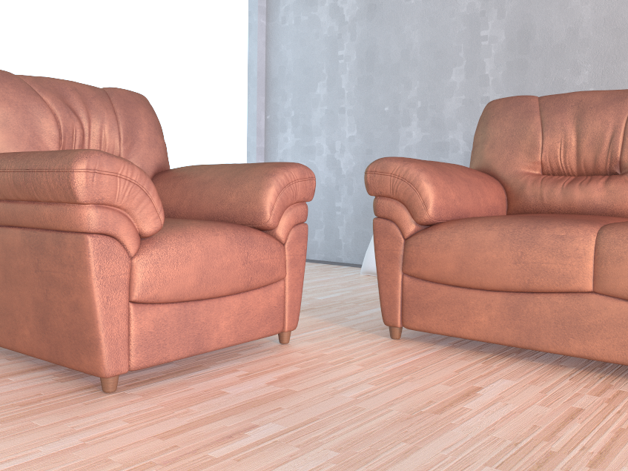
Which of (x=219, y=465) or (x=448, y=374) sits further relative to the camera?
(x=448, y=374)

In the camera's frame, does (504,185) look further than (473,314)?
Yes

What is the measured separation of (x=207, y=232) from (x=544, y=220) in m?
1.04

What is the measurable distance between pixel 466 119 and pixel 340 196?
1.05 metres

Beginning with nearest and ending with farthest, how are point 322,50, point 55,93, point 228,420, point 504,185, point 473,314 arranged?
point 228,420 < point 473,314 < point 55,93 < point 504,185 < point 322,50

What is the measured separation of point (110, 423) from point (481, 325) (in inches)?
46.8

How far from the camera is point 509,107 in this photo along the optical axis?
2.84m

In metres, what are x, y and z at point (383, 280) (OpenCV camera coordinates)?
(0.25, 0.16, 2.34)

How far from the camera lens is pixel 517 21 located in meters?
3.76

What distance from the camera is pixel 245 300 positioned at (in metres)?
2.06

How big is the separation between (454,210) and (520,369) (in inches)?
24.2

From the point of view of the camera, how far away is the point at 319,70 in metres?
4.66

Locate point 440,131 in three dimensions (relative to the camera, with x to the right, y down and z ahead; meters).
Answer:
(0.79, -0.65, 4.10)

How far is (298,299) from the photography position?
226 centimetres

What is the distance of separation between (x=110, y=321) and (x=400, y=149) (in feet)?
9.63

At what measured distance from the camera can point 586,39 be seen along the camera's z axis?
3534 millimetres

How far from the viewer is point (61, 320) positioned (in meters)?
1.73

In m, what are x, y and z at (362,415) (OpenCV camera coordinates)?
(0.12, 0.43, 1.57)

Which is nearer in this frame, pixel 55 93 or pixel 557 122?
pixel 55 93

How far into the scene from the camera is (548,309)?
6.52 feet

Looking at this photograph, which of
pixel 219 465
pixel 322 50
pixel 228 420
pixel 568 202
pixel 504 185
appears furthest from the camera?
pixel 322 50

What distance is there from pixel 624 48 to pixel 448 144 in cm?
110

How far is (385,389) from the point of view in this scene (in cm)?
178
